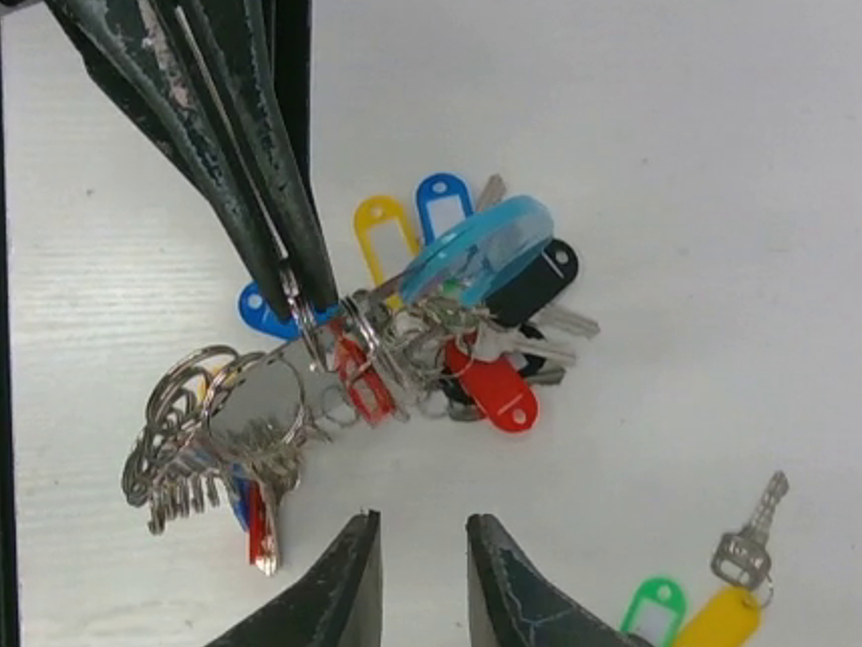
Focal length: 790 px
State the lateral offset of the green tag at (657, 613) with respect to the gripper tips. Measure in cm.
=> 9.5 cm right
The gripper must shift which way to line up with the yellow tag at (728, 619), left or right?
=> right
Current distance from fingertips to the red tag at (496, 385) in cm?
=> ~17.5 cm
